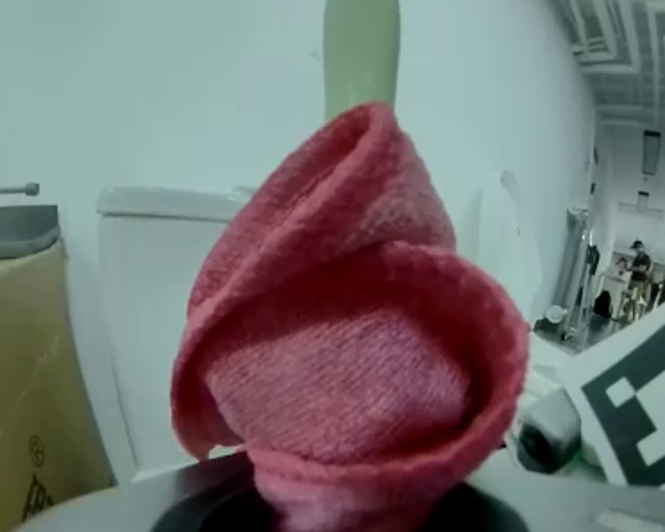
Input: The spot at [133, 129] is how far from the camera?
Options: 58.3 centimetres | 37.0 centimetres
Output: 37.0 centimetres
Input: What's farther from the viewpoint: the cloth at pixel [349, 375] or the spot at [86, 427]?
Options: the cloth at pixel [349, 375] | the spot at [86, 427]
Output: the spot at [86, 427]
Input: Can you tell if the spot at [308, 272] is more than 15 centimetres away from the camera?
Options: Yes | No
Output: No
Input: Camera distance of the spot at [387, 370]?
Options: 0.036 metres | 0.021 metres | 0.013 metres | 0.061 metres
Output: 0.061 metres
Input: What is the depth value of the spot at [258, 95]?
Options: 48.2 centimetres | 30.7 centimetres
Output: 48.2 centimetres
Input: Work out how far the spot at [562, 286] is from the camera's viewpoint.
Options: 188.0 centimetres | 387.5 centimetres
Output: 188.0 centimetres
